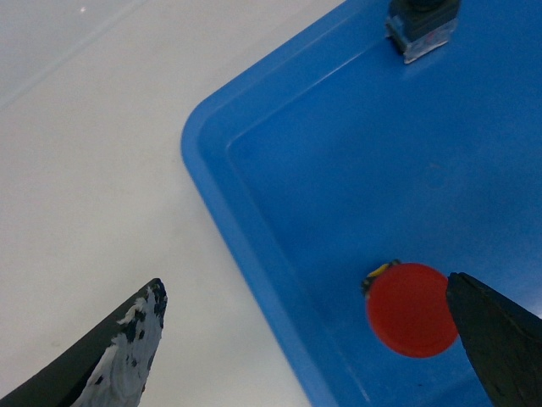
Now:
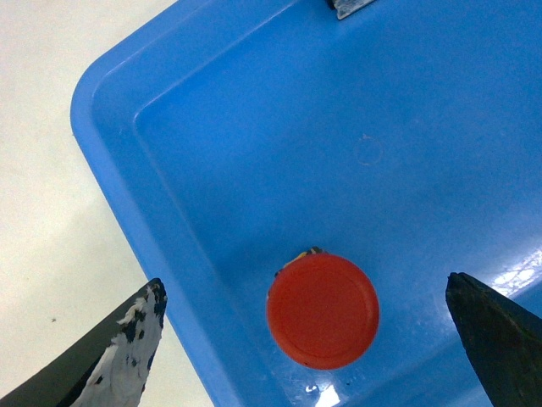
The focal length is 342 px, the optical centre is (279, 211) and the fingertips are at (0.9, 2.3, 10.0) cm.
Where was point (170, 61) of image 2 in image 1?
[260, 101]
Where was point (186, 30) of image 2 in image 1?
[277, 75]
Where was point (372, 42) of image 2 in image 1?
[435, 83]
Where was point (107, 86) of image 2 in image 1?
[209, 122]
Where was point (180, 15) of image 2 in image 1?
[273, 64]
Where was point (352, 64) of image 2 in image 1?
[418, 102]
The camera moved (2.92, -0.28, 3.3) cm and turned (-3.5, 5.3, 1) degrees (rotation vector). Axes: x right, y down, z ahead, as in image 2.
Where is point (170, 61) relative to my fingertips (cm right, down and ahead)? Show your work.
Match in image 1: (260, 101)
Lens distortion: small
Without the rotation = (260, 101) rotated by (3.5, -5.3, -1) degrees = (225, 77)
Parallax in x = 225 - 170 = 55 px
Pixels from centre = 225 - 279 = -54 px
Depth = (focal length * move right - pixels from centre * move ahead) / parallax = (342 * 2.92 - (-54) * 3.3) / 55 = (998.64 - (-178.2)) / 55 = 1176.84 / 55 = 21.4 cm
Right of the camera = (x - centre x) * depth / focal length = (170 - 279) * 21.4 / 342 = -6.8 cm
Down from the camera = (y - centre y) * depth / focal length = (61 - 211) * 21.4 / 342 = -9.4 cm
From the fingertips = (right, down, depth) - fingertips = (-6.8, -9.4, 21.4) - (0.9, 2.3, 10.0) = (-7.7, -11.7, 11.4) cm
Between the fingers? no
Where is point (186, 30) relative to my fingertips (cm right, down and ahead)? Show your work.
Match in image 1: (277, 75)
Lens distortion: small
Without the rotation = (277, 75) rotated by (3.5, -5.3, -1) degrees = (242, 50)
Parallax in x = 242 - 186 = 56 px
Pixels from centre = 242 - 279 = -37 px
Depth = (focal length * move right - pixels from centre * move ahead) / parallax = (342 * 2.92 - (-37) * 3.3) / 56 = (998.64 - (-122.1)) / 56 = 1120.74 / 56 = 20.0 cm
Right of the camera = (x - centre x) * depth / focal length = (186 - 279) * 20.0 / 342 = -5.4 cm
Down from the camera = (y - centre y) * depth / focal length = (30 - 211) * 20.0 / 342 = -10.6 cm
From the fingertips = (right, down, depth) - fingertips = (-5.4, -10.6, 20.0) - (0.9, 2.3, 10.0) = (-6.3, -12.9, 10.0) cm
Between the fingers? no
